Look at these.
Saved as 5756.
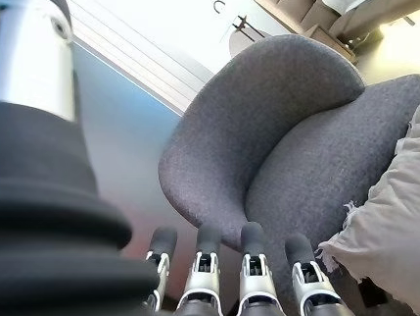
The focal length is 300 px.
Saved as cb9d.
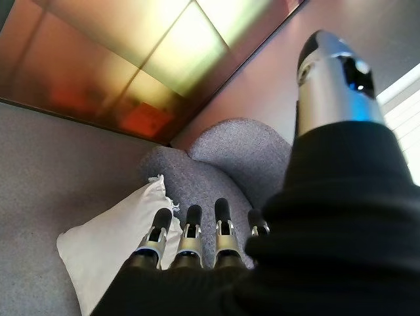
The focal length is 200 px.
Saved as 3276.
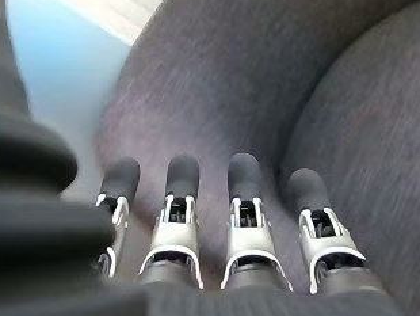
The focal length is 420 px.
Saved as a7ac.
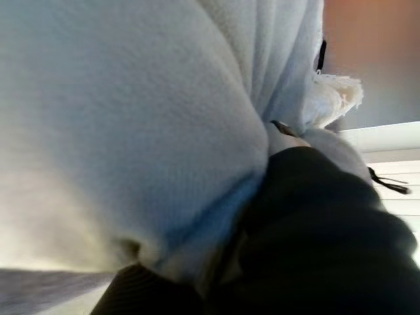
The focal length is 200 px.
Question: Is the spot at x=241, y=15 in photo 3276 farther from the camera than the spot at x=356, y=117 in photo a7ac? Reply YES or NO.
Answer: YES

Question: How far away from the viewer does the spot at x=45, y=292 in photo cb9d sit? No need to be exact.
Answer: 0.6 metres

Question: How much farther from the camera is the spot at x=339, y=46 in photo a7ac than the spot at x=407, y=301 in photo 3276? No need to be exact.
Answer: 0.2 metres

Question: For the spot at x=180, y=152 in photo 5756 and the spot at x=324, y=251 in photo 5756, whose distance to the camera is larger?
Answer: the spot at x=180, y=152 in photo 5756

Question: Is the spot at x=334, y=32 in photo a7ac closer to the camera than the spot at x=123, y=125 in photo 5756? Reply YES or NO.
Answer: YES

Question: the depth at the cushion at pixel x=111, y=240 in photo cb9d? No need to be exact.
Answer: 0.6 metres

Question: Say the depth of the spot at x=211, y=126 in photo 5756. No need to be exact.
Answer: 1.3 metres

